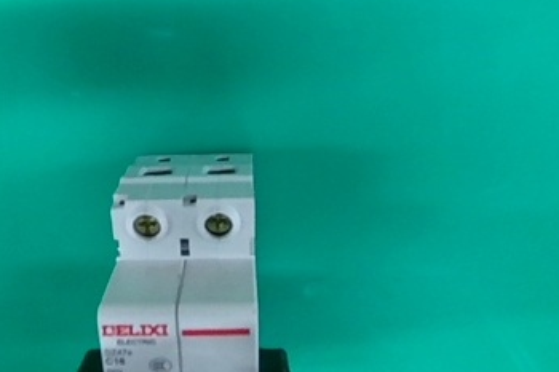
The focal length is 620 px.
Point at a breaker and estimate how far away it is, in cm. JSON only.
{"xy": [184, 283], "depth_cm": 14.6}
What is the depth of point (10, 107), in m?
0.19
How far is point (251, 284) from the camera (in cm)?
14.4
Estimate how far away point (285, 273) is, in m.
0.20
